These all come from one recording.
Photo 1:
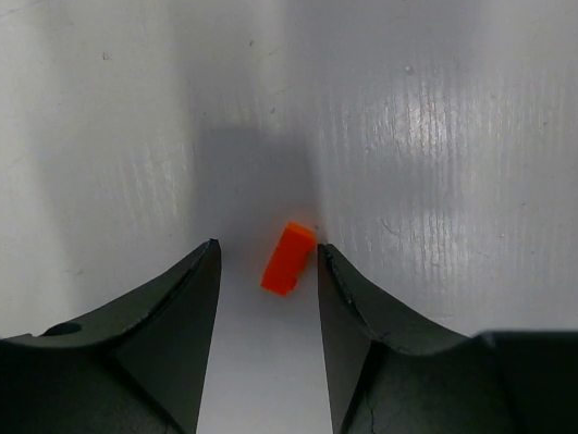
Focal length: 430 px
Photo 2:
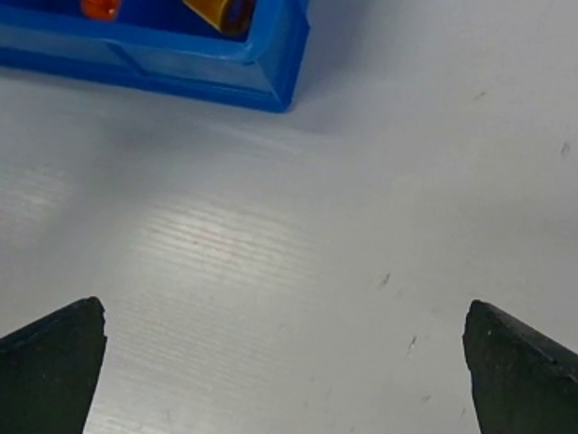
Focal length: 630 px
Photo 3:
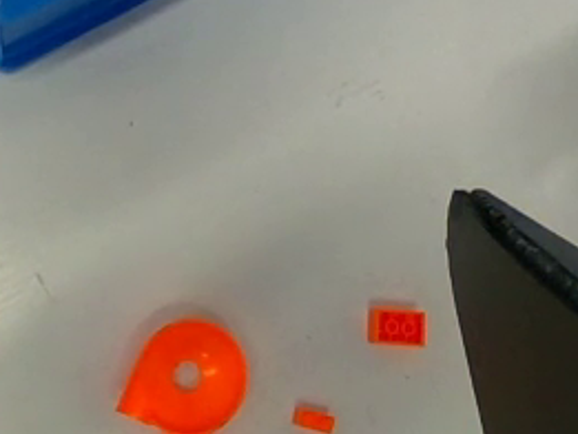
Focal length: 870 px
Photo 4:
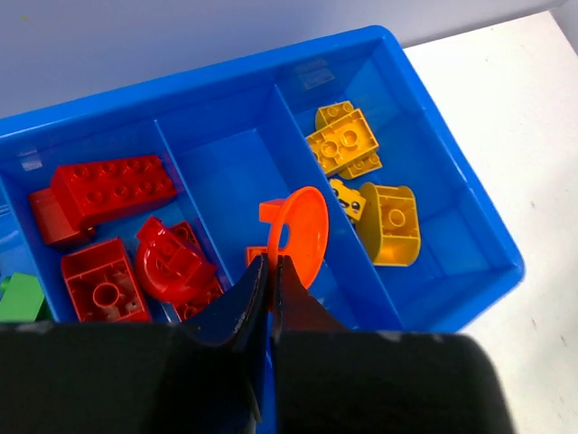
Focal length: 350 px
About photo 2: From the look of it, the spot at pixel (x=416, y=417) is 327 mm from the camera.
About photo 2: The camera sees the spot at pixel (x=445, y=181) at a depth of 346 mm.
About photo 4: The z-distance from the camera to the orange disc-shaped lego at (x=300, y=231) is 176 mm.
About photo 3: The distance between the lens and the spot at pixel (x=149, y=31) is 404 mm.
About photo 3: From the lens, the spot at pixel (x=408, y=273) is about 425 mm away.
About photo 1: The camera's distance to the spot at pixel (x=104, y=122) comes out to 141 mm.
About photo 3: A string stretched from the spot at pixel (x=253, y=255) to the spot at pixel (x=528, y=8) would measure 204 mm.
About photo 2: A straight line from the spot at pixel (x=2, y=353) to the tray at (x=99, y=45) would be 255 mm long.
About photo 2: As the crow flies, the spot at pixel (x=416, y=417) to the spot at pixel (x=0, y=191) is 286 mm.
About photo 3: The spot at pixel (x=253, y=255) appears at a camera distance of 405 mm.
